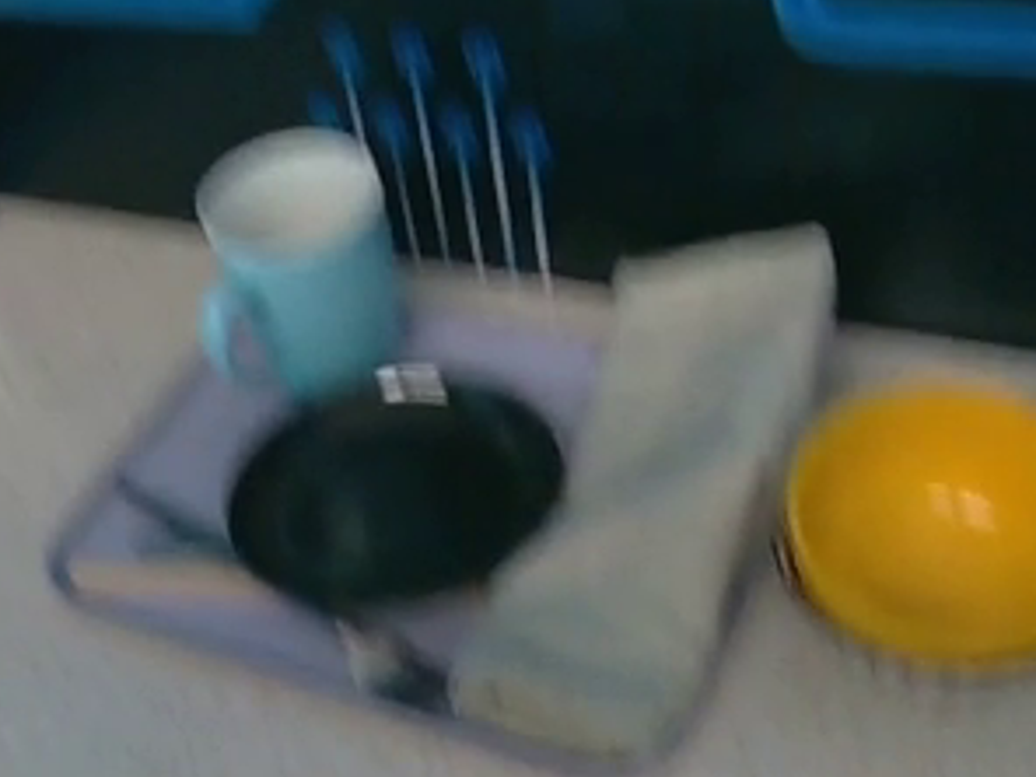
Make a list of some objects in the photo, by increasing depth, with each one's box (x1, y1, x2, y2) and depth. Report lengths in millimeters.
1. beige cloth napkin: [452, 228, 833, 760]; 528 mm
2. light blue mug: [196, 130, 406, 399]; 613 mm
3. black plate: [228, 378, 564, 616]; 618 mm
4. purple tray: [49, 308, 640, 774]; 673 mm

